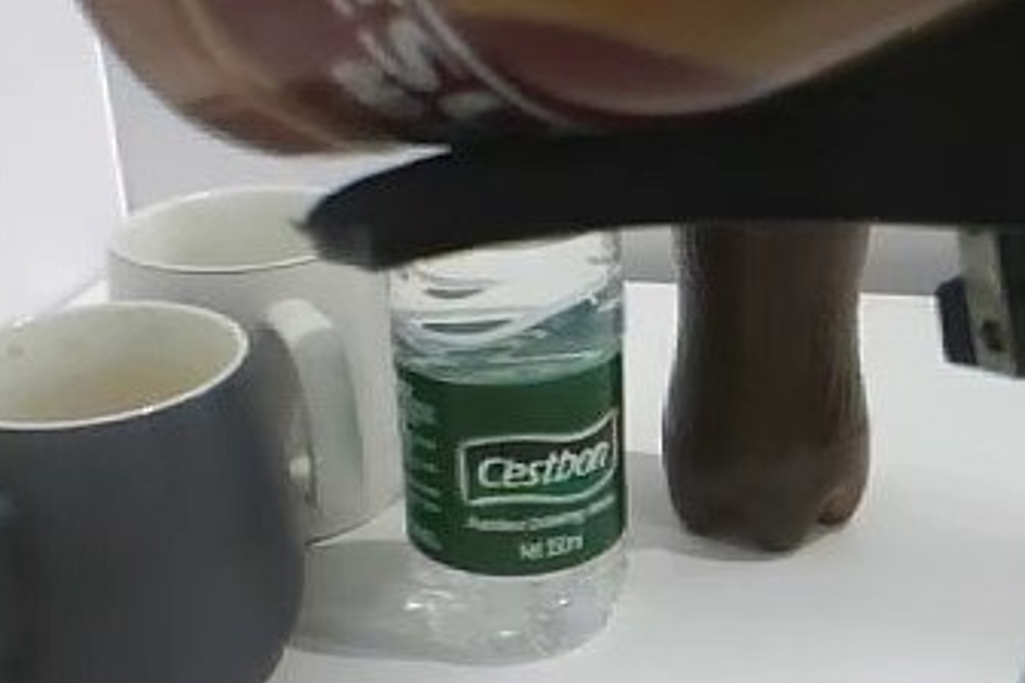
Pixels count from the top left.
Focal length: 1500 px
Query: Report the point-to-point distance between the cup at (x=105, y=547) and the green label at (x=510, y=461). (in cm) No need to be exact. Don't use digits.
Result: Ten centimetres
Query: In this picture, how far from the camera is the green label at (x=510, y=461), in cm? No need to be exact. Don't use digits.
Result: Thirty-six centimetres
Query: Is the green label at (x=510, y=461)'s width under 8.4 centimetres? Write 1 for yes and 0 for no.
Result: 1
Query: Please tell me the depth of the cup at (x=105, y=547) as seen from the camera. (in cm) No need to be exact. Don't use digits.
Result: Thirty-four centimetres
